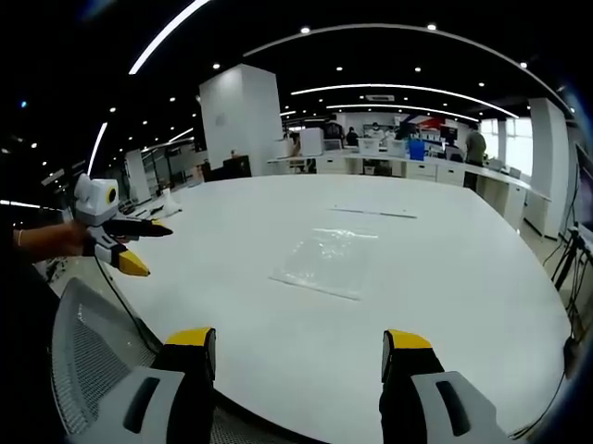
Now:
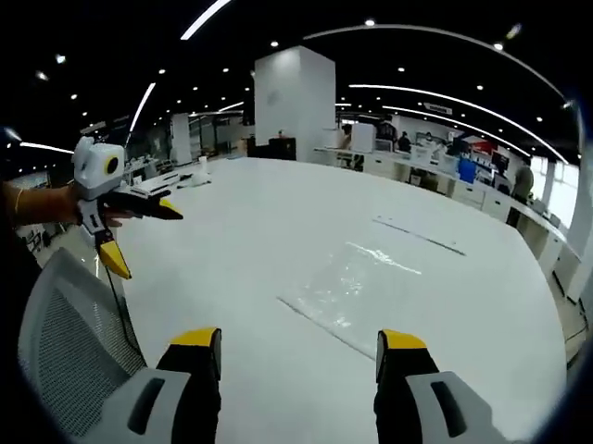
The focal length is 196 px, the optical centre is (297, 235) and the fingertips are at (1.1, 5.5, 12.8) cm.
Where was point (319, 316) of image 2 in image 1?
[307, 282]
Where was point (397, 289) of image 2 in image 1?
[364, 255]
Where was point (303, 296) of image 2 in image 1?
[290, 272]
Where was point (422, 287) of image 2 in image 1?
[385, 251]
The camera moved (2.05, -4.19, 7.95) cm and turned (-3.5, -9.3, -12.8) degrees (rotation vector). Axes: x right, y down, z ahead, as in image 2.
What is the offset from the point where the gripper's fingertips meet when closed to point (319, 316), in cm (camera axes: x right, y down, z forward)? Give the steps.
In image 1: (307, 282)
Lens distortion: too large to triangulate
Estimated depth ≈ 24.9 cm
Right of the camera ≈ 2.9 cm
Down from the camera ≈ 11.0 cm
From the fingertips = (right, down, depth) − fingertips = (2.9, 11.0, 24.9) − (1.1, 5.5, 12.8) = (1.8, 5.5, 12.1) cm
Between the fingers? no
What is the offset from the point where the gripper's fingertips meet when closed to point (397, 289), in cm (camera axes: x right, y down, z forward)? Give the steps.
In image 1: (364, 255)
Lens distortion: too large to triangulate
Estimated depth ≈ 29.0 cm
Right of the camera ≈ 16.9 cm
Down from the camera ≈ 9.0 cm
From the fingertips = (right, down, depth) − fingertips = (16.9, 9.0, 29.0) − (1.1, 5.5, 12.8) = (15.8, 3.5, 16.2) cm
Between the fingers? no
